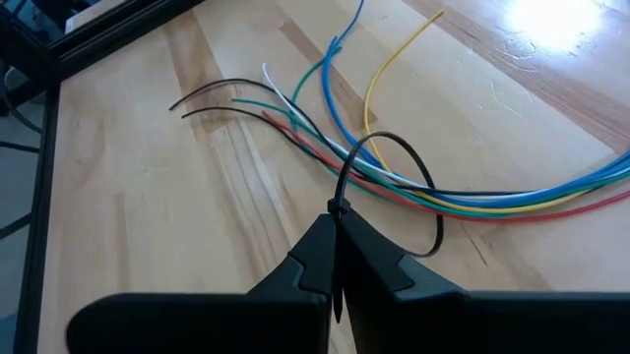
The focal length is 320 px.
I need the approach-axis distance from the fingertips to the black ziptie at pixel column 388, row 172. 10 cm
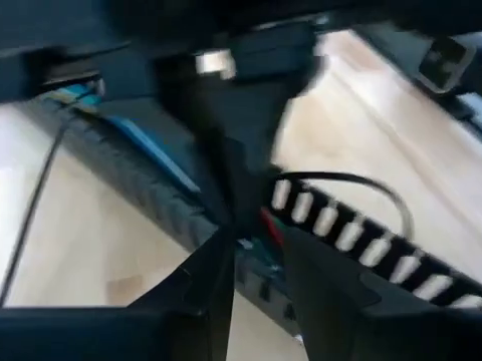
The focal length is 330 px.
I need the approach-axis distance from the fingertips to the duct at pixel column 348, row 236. 4 cm
